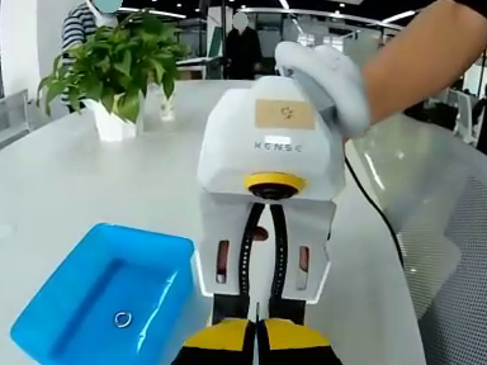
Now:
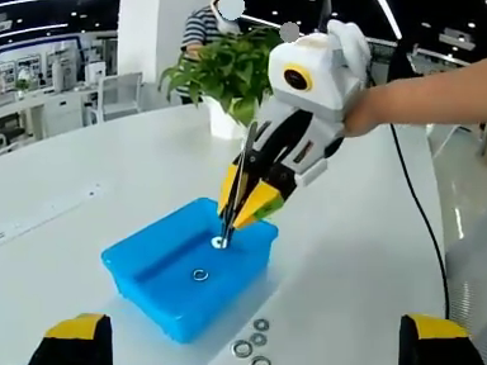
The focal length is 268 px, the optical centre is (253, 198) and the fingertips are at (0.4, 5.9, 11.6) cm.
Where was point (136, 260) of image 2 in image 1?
[49, 325]
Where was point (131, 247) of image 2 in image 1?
[38, 311]
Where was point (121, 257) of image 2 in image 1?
[31, 329]
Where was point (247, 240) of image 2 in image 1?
[162, 259]
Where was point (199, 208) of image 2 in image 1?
[98, 238]
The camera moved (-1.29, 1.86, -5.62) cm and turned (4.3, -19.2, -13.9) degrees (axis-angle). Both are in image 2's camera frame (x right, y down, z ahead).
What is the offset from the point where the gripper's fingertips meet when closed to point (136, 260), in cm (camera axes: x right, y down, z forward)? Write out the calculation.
Match in image 1: (49, 325)
Lens distortion: too large to triangulate
Depth: about 27.9 cm
Right of the camera: about -13.3 cm
Down from the camera: about 7.1 cm
Offset = (right, down, depth) - fingertips = (-13.3, 7.1, 27.9) - (0.4, 5.9, 11.6) = (-13.7, 1.2, 16.3) cm
Is that point where the fingertips would close? no
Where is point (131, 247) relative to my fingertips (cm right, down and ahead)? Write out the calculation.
Match in image 1: (38, 311)
Lens distortion: too large to triangulate
Depth: about 27.0 cm
Right of the camera: about -13.5 cm
Down from the camera: about 5.5 cm
Offset = (right, down, depth) - fingertips = (-13.5, 5.5, 27.0) - (0.4, 5.9, 11.6) = (-13.9, -0.4, 15.4) cm
Is that point where the fingertips would close? no
